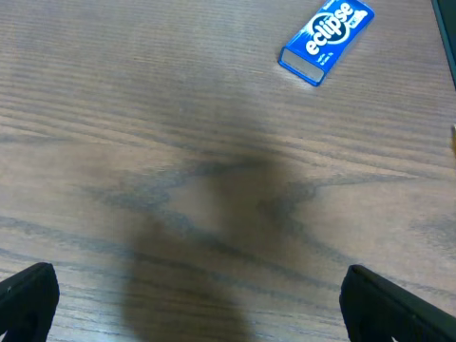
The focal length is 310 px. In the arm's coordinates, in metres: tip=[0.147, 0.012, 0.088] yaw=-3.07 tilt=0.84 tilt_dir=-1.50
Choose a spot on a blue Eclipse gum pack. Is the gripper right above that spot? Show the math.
Blue Eclipse gum pack: pixel (312, 52)
Where the gripper would land: (194, 288)
Gap right in the image ≈ 0.085 m
Gap up in the image ≈ 0.162 m
Image right, in the arm's axes = (cos(yaw), sin(yaw)) = (cos(-3.07), sin(-3.07)) = (-0.997, -0.072)
Image up, in the arm's axes = (-sin(yaw), cos(yaw)) = (0.072, -0.997)
Move = gap right × image right + gap up × image up = 0.085 × (-0.997, -0.072) + 0.162 × (0.072, -0.997) = (-0.073, -0.168) m
Target = tip + move = (0.147, 0.012) + (-0.073, -0.168) = (0.074, -0.156) m
Distance to move = √((-0.073)² + (-0.168)²) = 0.183 m
Lined up (within 0.02 m)? 0.183 ≥ 0.02, so no
